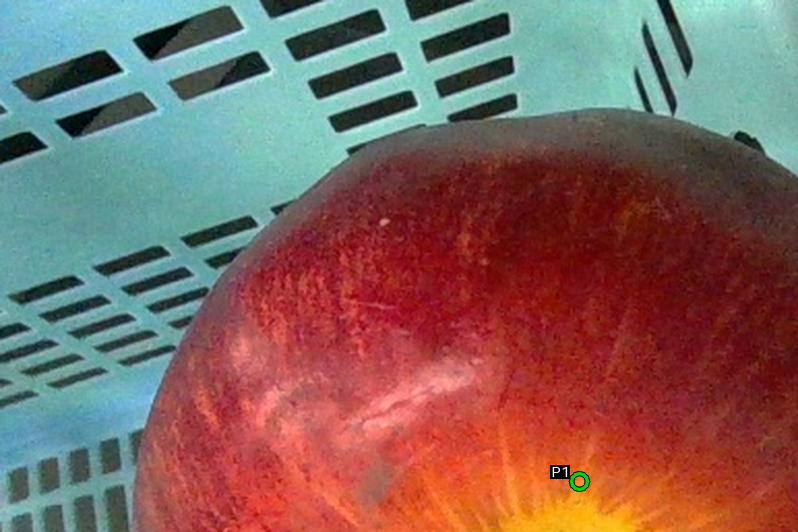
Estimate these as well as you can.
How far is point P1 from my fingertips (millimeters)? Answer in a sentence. That's about 41 mm.
